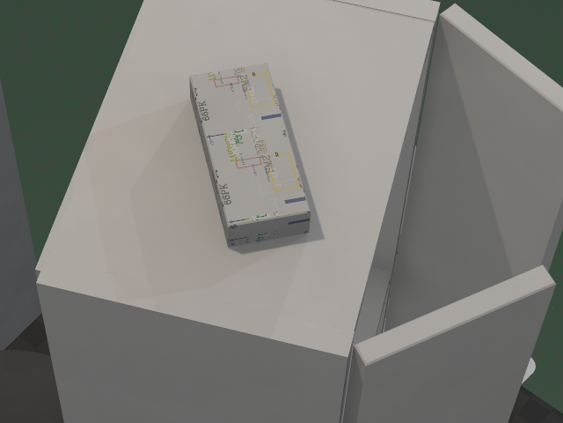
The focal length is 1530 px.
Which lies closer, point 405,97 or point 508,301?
point 508,301

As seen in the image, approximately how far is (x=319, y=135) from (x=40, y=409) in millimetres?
660

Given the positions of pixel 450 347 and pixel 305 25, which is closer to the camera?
pixel 450 347

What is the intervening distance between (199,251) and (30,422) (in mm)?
659

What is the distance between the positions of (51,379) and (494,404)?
62.5 cm

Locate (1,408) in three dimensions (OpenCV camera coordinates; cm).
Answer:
(-26.7, 18.8, 146.2)

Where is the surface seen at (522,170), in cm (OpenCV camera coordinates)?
(15.5, -2.6, 98.4)

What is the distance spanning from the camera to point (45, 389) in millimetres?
1466

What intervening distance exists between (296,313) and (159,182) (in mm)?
114

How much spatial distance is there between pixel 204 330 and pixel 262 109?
135 millimetres

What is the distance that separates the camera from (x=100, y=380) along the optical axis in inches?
36.07

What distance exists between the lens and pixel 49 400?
4.800 feet

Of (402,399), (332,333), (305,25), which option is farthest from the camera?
(305,25)

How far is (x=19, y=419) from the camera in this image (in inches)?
57.33

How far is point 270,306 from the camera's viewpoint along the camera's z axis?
833 mm

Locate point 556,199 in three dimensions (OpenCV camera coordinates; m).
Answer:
(0.175, -0.008, 0.974)

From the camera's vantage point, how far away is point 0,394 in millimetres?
1466

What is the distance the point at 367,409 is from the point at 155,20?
0.272m

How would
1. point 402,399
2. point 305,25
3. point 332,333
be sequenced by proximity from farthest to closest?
point 305,25
point 402,399
point 332,333

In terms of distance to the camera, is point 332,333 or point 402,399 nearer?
point 332,333

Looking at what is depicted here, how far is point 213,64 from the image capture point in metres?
0.924

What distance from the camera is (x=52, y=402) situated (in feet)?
4.797

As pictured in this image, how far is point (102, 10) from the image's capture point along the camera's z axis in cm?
278.1
